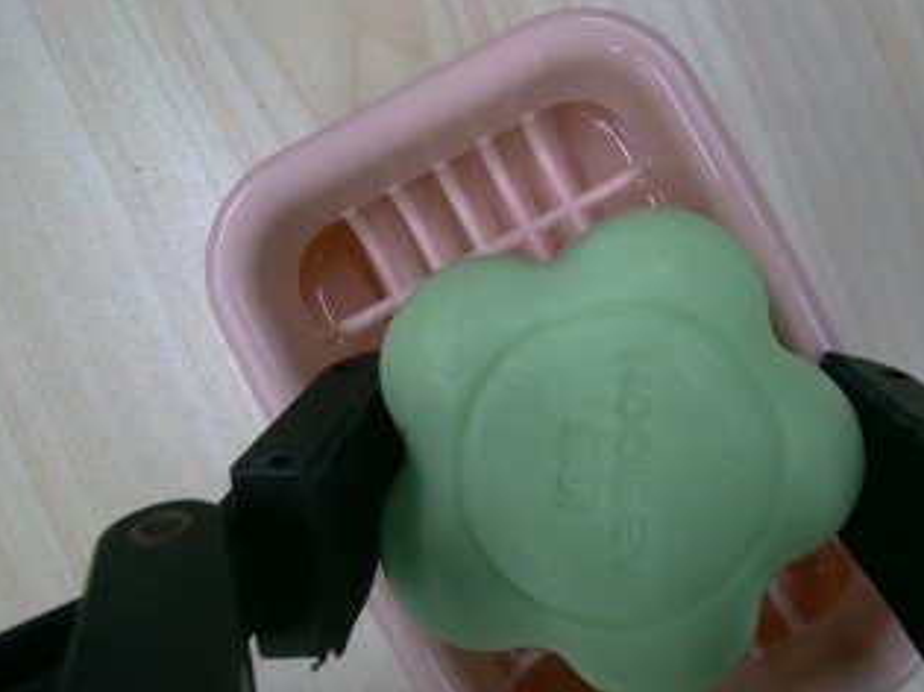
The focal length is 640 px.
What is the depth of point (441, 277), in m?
0.07
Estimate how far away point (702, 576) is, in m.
0.07
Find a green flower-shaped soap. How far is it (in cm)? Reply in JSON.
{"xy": [635, 467], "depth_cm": 6.5}
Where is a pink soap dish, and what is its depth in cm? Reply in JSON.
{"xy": [573, 133], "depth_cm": 11.0}
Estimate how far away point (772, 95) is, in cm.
13.1
